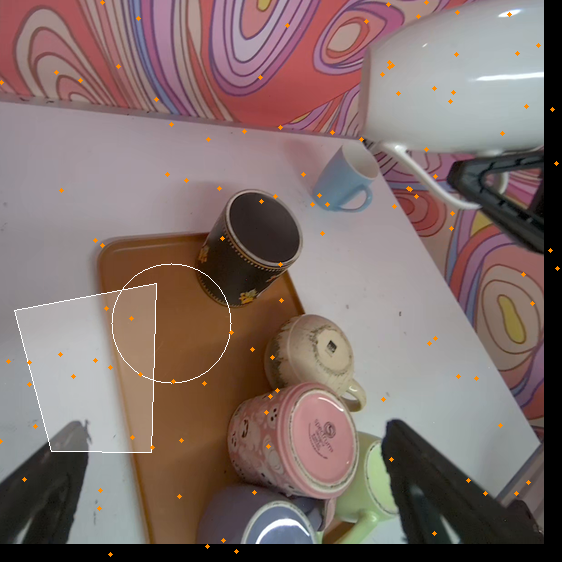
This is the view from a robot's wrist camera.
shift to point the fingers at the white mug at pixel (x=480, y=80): 14 cm right, 10 cm up
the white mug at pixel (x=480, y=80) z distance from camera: 17 cm
